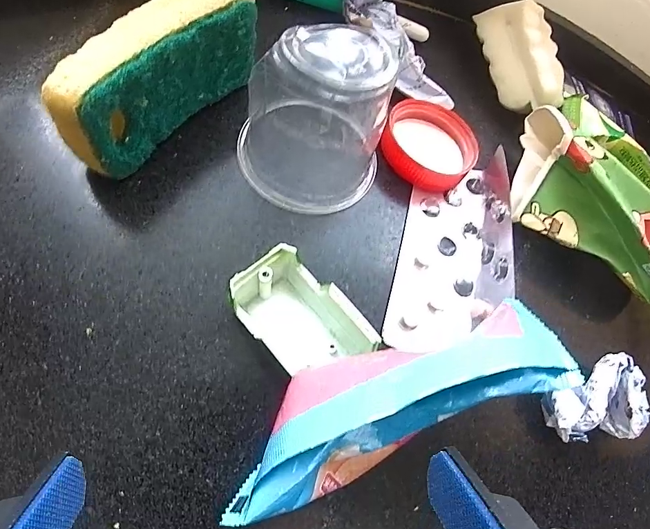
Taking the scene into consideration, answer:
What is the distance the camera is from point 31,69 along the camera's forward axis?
181mm

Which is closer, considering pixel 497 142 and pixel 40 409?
pixel 40 409

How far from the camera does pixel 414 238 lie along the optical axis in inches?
7.57

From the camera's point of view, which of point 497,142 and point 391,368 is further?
point 497,142

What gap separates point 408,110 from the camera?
0.204 m

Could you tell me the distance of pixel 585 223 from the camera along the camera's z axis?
19.8 centimetres

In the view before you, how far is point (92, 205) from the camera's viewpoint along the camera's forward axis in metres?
0.164

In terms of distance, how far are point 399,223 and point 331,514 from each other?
0.424ft

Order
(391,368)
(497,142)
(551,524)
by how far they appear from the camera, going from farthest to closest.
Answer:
1. (497,142)
2. (551,524)
3. (391,368)

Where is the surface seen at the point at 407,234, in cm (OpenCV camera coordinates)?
(3.8, -1.4, 19.2)

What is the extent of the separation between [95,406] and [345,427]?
0.099 meters

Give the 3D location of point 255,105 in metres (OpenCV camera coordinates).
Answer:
(-0.025, -0.062, 0.157)

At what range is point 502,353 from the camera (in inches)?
4.53

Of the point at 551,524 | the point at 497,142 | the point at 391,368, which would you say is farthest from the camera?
the point at 497,142

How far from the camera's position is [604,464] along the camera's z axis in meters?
0.183

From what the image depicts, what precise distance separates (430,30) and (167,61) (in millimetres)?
194

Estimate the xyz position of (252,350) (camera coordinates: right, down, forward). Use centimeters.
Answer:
(-2.8, 3.3, 16.1)

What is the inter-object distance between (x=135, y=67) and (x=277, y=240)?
9.0 centimetres

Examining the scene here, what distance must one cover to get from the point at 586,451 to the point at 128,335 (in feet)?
0.766

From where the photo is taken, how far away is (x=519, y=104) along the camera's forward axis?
0.229 m

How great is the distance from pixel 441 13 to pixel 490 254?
0.194m

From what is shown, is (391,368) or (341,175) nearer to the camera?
(391,368)

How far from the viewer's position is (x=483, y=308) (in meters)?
0.178
